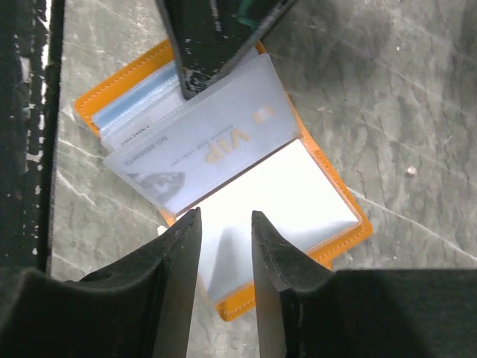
What would a ruler say the pale grey-white credit card located at (234, 123) is, lengthwise (centimeters)? Round it.
9cm
Find the depth of the card holder located at (216, 152). [centimeters] Round it.
18cm
